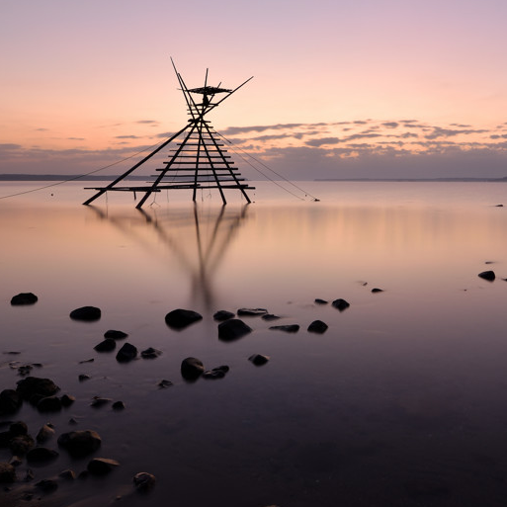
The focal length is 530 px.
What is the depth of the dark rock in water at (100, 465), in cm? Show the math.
Edge pixels: (85, 466), (118, 466)
Actual size ≈ 34.8 cm
Size in pixels = 118 - 85 = 33 px
Distance = focal length × actual size / size in pixels = 530 × 34.8 / 33 = 558.9 cm
